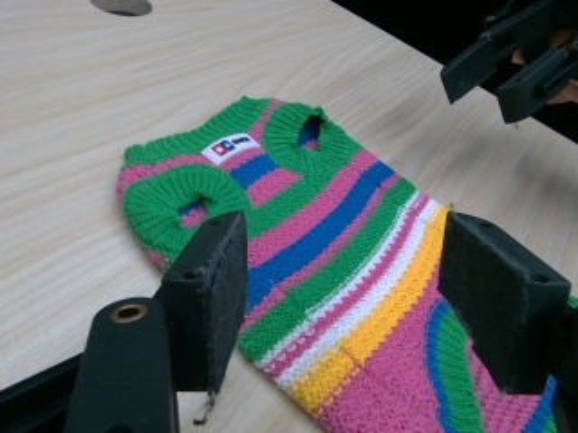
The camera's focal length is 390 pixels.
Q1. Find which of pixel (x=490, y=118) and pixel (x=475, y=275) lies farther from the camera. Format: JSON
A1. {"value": "pixel (x=490, y=118)"}

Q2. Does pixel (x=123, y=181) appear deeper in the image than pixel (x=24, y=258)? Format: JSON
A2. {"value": true}

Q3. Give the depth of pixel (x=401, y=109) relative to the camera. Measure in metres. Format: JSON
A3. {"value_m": 0.347}

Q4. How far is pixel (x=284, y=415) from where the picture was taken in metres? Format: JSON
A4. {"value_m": 0.158}

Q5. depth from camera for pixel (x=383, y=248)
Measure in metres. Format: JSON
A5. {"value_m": 0.221}

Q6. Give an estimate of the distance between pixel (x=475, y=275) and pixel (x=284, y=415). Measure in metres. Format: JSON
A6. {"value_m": 0.109}

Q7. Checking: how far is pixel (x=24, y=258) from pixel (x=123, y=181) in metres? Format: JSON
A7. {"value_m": 0.055}

